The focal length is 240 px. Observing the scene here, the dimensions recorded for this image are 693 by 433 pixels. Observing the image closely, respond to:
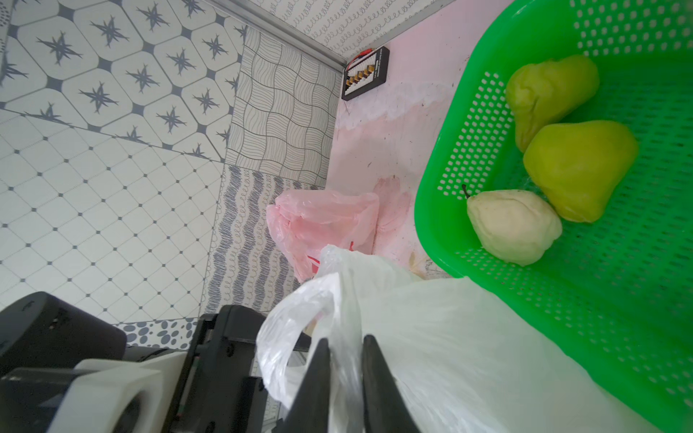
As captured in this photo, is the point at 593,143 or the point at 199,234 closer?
the point at 593,143

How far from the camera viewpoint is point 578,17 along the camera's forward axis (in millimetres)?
217

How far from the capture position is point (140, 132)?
1.593 ft

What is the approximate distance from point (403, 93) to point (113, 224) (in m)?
0.62

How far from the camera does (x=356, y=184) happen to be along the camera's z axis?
0.56 meters

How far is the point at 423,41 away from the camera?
447 millimetres

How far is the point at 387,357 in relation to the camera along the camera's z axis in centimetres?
12.1

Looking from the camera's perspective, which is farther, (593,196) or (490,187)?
(490,187)

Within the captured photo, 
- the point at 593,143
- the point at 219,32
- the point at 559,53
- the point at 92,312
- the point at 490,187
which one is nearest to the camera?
the point at 593,143

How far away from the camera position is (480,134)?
0.29m

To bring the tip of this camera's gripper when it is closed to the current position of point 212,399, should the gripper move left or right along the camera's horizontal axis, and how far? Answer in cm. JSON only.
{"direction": "left", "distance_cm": 8.1}

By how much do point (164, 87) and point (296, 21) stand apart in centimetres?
32.9

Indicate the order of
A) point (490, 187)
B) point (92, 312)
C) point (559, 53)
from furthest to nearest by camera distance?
point (92, 312), point (490, 187), point (559, 53)

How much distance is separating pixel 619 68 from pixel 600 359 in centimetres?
24.8

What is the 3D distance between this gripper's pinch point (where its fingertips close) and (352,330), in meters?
0.01

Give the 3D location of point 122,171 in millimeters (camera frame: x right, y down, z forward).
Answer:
(-434, -74, 477)

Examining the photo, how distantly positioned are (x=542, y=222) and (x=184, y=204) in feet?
2.05

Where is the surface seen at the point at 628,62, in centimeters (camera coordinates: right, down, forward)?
(26.6, -13.0, 22.5)

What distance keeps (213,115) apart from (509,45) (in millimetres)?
560

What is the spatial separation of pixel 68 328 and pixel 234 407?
0.12m

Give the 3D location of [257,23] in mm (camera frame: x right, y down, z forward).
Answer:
(-204, -417, 575)

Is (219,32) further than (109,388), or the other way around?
(219,32)

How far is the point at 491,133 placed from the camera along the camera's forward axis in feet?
0.96

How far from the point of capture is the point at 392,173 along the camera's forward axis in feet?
1.54

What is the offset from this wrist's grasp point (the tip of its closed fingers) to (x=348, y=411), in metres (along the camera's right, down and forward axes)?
(0.001, 0.009, -0.018)

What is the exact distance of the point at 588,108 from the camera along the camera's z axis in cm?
24.7

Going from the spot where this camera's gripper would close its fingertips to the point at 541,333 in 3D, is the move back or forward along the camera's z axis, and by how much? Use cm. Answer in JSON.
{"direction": "forward", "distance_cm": 9.2}
